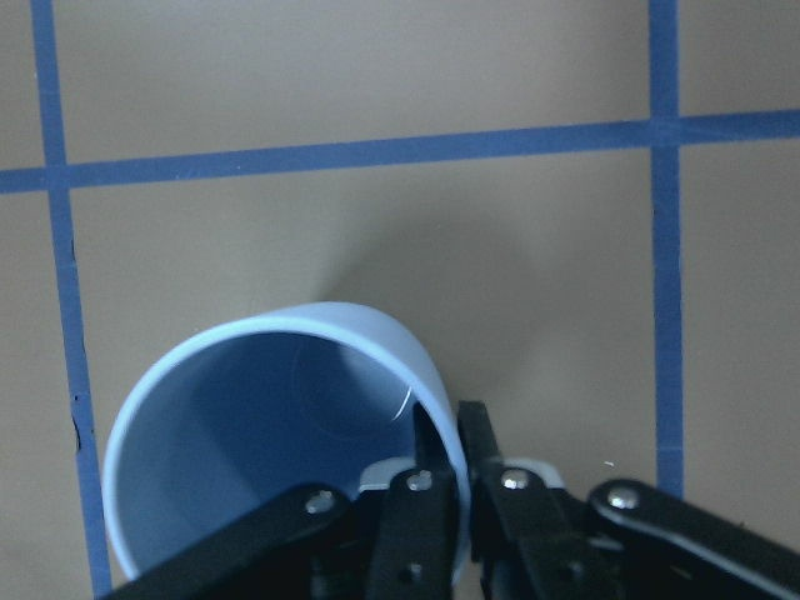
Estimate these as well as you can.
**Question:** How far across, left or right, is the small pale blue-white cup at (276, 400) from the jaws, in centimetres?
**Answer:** Left: 6.2 cm.

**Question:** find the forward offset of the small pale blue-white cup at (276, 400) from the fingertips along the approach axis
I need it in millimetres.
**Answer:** 55 mm.

